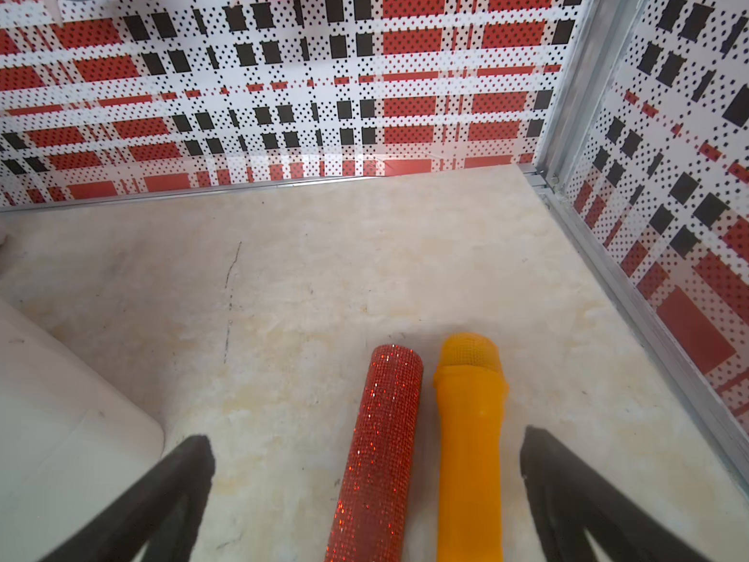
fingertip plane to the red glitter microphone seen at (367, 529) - 4 cm
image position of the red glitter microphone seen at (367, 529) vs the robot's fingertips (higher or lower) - lower
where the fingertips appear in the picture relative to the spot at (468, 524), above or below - above
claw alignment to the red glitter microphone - 0 cm right, 10 cm down
